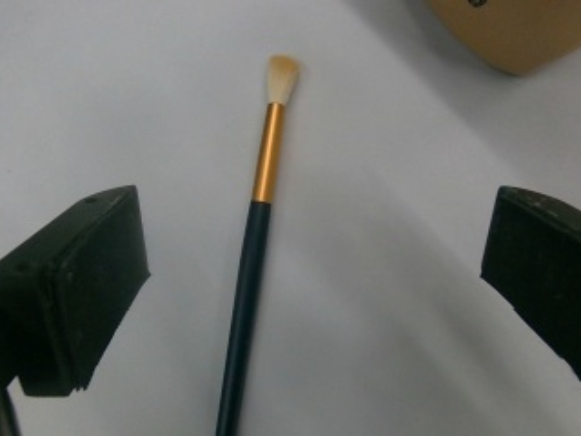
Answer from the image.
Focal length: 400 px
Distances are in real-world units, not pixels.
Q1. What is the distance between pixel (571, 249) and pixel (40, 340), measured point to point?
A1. about 3.6 in

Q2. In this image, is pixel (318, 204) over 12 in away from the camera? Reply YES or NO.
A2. NO

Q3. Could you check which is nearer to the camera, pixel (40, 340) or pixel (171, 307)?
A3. pixel (40, 340)

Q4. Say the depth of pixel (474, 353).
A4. about 4.9 in

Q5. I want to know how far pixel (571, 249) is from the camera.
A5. about 2.8 in

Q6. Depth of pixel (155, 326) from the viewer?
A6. about 5.6 in

